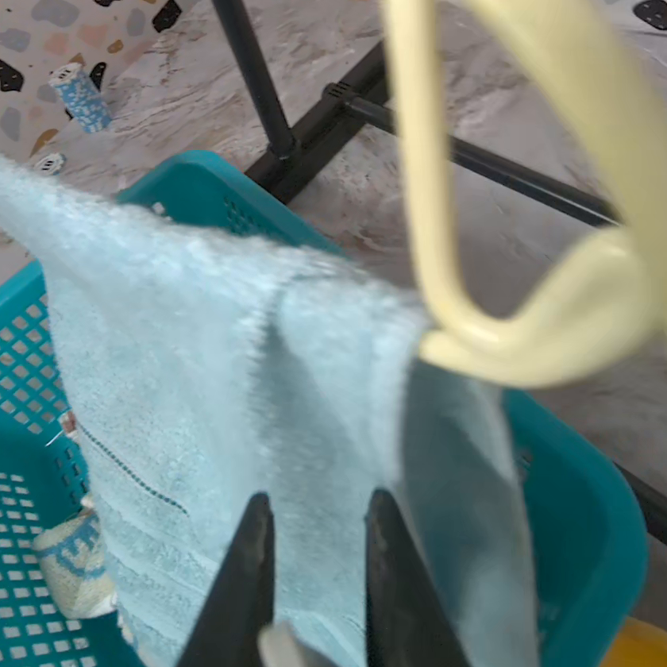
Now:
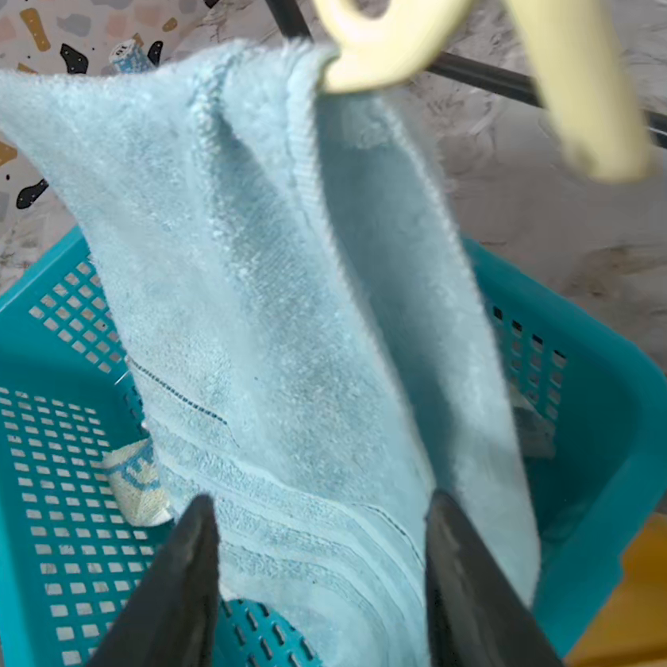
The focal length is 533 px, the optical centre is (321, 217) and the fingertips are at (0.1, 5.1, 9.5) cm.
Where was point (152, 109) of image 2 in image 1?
[181, 283]
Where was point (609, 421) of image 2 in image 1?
[578, 528]
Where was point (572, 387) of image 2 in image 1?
[539, 485]
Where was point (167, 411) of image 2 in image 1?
[122, 495]
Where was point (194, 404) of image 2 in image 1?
[152, 490]
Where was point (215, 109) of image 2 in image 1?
[269, 323]
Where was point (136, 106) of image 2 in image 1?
[159, 270]
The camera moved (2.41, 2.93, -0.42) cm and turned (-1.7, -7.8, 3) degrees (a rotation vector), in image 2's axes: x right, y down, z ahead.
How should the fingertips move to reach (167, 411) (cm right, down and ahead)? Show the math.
Same point in image 1: (122, 495)
Lens distortion: small
Without the rotation = (122, 495) rotated by (1.7, 7.8, -3) degrees = (217, 473)
Shift in y = 473 - 411 = 62 px
Pixels from centre = 473 - 217 = 256 px
Depth = (focal length × move down - pixels from centre × move ahead) / shift = (533 × 2.93 - 256 × (-0.42)) / 62 = (1561.69 - (-107.52)) / 62 = 1669.21 / 62 = 26.9 cm
Right of the camera ≈ -7.7 cm
Down from the camera ≈ 9.2 cm
From the fingertips = (right, down, depth) - fingertips = (-7.7, 9.2, 26.9) - (0.1, 5.1, 9.5) = (-7.8, 4.1, 17.4) cm
Between the fingers? no
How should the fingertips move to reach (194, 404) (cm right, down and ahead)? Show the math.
Same point in image 1: (152, 490)
Lens distortion: small
Without the rotation = (152, 490) rotated by (1.7, 7.8, -3) degrees = (244, 469)
Shift in y = 469 - 404 = 65 px
Pixels from centre = 469 - 217 = 252 px
Depth = (focal length × move down - pixels from centre × move ahead) / shift = (533 × 2.93 - 252 × (-0.42)) / 65 = (1561.69 - (-105.84)) / 65 = 1667.53 / 65 = 25.7 cm
Right of the camera ≈ -6.1 cm
Down from the camera ≈ 8.4 cm
From the fingertips = (right, down, depth) - fingertips = (-6.1, 8.4, 25.7) - (0.1, 5.1, 9.5) = (-6.2, 3.3, 16.2) cm
Between the fingers? no
